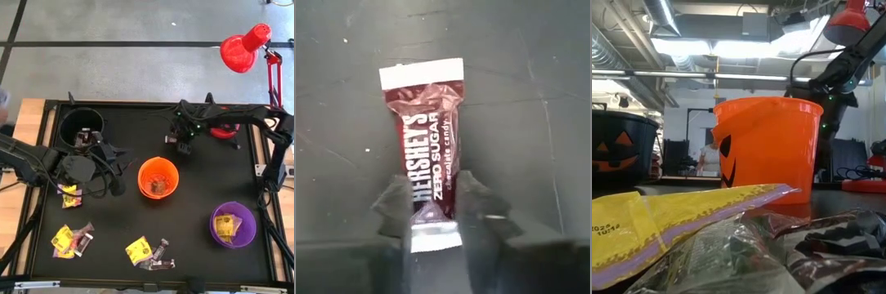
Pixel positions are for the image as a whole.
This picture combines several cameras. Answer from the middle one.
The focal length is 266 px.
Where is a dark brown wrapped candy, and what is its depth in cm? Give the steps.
Position in the image: (427, 142)
Edge pixels: (420, 63), (441, 249)
Span in the image = sqrt((441 - 420)**2 + (249 - 63)**2) = 187 px
Real span ~ 7.0 cm
Distance = focal length * real span / span in the image = 266 * 7.0 / 187 = 10.0 cm
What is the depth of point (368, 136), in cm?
10.4
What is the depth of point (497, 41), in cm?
10.1
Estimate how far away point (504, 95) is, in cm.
10.1
